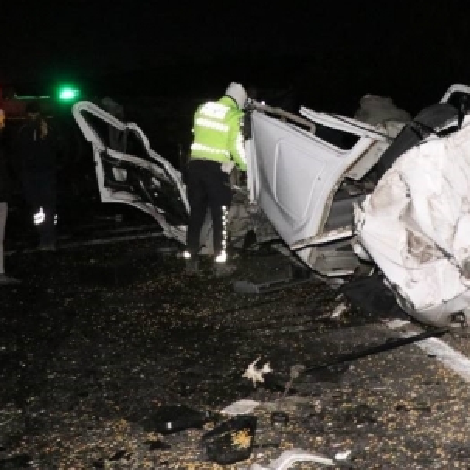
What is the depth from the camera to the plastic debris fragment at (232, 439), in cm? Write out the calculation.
Edge pixels: (202, 439), (254, 439)
Physical size across the line of sight ≈ 24.7 cm
Apparent size = 254 − 202 = 52 px
Focal length ≈ 820 px
Distance = focal length × physical size / apparent size = 820 × 24.7 / 52 = 389.5 cm
